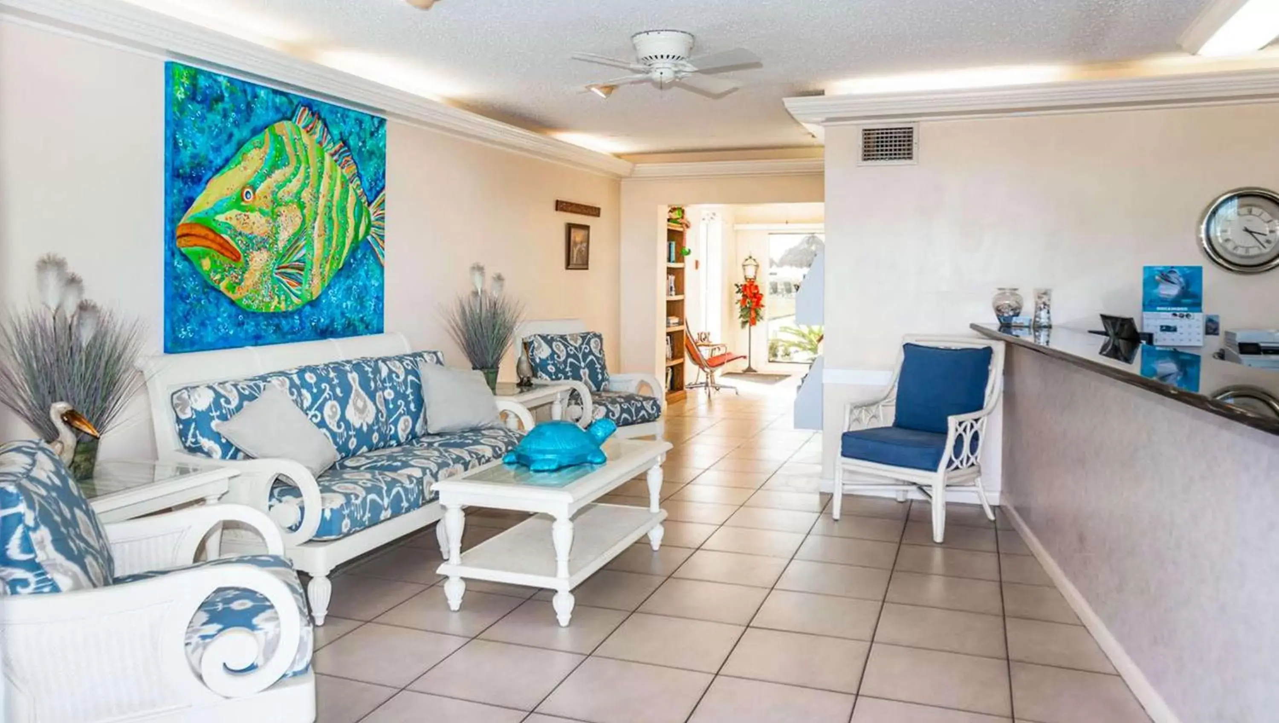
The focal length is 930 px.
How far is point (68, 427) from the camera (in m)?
3.06
